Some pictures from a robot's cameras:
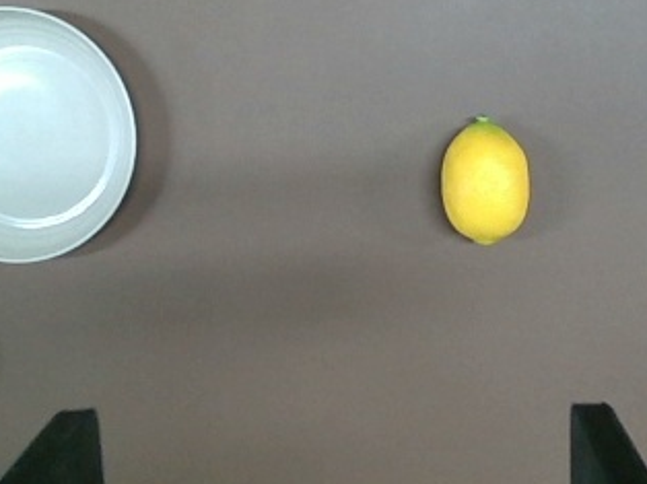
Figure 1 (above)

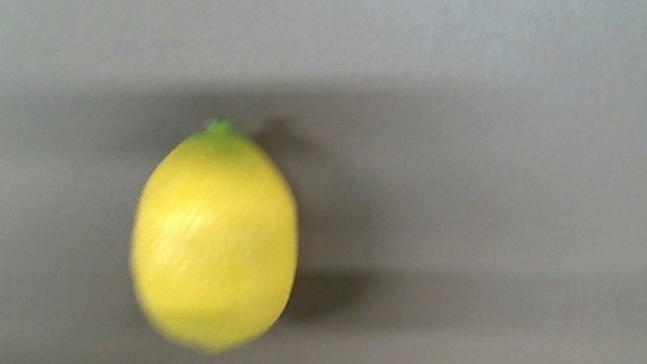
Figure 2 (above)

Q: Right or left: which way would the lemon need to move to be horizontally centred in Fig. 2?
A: right
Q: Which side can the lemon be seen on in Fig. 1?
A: right
